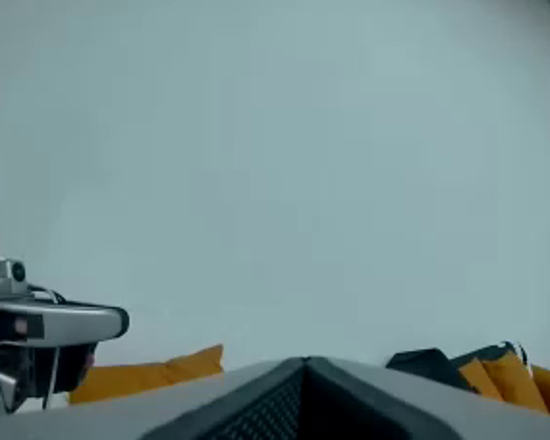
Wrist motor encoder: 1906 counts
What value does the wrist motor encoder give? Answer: 1906 counts
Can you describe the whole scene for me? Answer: Most of the view is a plain, pale blue-grey wall. Along the bottom are mustard-coloured and dark cushion-like items, with a grey and black mechanical device at the left. A dark, angular piece with a textured surface pokes up in the foreground at the bottom centre.
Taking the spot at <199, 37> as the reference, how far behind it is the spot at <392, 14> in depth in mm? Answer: about 122 mm
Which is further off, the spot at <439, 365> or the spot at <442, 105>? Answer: the spot at <442, 105>
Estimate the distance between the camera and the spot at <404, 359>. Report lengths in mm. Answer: about 803 mm
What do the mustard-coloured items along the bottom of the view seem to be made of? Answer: They seem to be made of soft fabric, like cushions.
